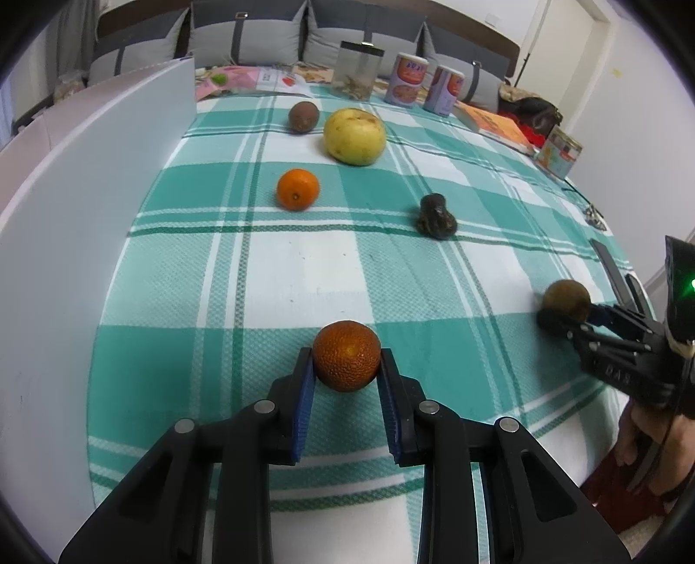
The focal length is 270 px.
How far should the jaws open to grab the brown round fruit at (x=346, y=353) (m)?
Something like 0.028 m.

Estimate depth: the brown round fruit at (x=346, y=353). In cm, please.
10.6 cm.

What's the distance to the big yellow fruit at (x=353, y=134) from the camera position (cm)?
Roughly 22.7 cm from the viewpoint.

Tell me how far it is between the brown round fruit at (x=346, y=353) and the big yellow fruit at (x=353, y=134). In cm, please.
About 21.1 cm apart.

